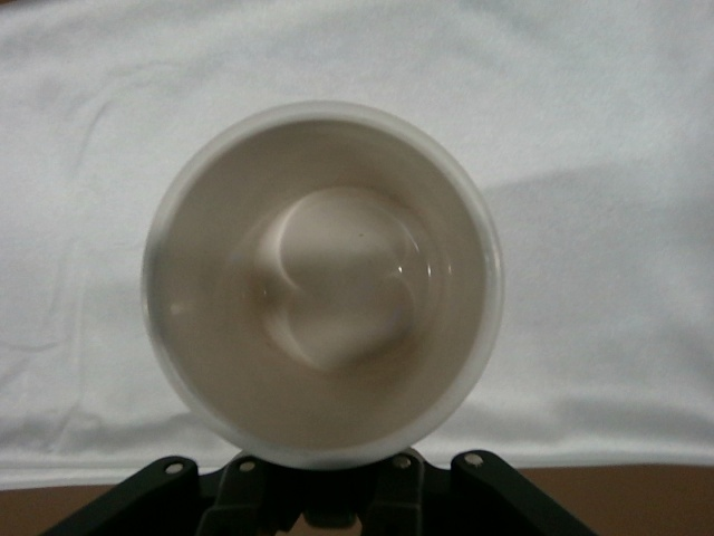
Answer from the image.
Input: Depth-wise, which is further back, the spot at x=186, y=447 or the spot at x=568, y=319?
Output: The spot at x=186, y=447.
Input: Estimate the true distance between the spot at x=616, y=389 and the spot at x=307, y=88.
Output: 262 millimetres.
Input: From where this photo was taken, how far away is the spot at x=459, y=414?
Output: 271 millimetres.
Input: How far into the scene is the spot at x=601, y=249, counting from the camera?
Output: 251 millimetres.
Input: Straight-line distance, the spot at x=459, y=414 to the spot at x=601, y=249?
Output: 132 millimetres.
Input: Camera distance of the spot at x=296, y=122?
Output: 120 millimetres.
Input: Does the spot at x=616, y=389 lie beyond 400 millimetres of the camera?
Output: Nope.
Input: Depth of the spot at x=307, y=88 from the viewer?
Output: 271 millimetres.
